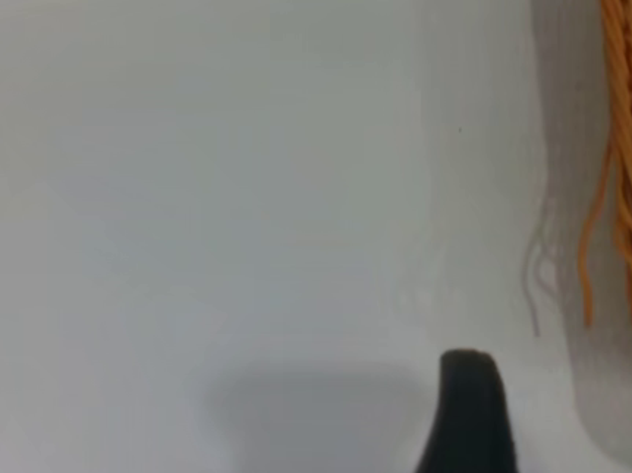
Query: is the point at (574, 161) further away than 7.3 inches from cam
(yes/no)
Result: yes
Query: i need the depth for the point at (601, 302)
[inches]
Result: 17.4
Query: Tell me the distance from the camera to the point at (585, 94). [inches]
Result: 18.3
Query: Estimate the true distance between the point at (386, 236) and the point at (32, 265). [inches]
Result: 7.1
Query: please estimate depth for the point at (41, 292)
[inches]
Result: 18.3
